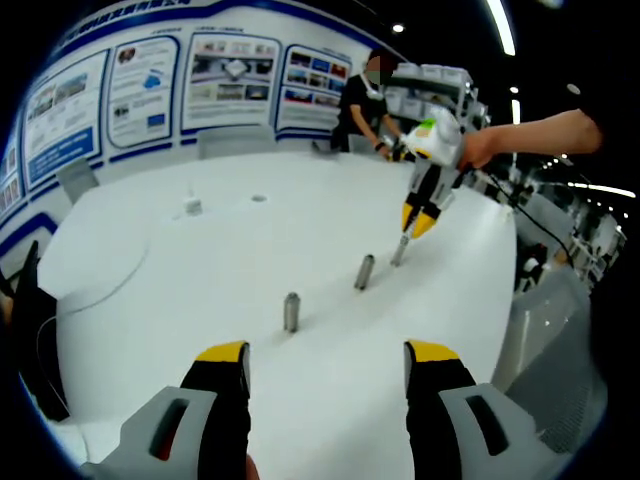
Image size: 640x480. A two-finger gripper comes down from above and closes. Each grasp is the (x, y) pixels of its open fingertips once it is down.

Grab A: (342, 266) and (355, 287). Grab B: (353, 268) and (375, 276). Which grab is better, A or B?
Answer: B

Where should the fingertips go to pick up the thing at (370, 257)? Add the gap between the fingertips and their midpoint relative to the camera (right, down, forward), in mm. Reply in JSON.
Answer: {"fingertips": [[350, 264], [378, 284]], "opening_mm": 51, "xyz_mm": [56, 41, 289]}

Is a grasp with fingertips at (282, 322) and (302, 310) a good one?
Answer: Yes

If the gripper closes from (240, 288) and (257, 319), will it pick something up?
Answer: No

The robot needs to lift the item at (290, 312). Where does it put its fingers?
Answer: [[283, 297], [300, 336]]

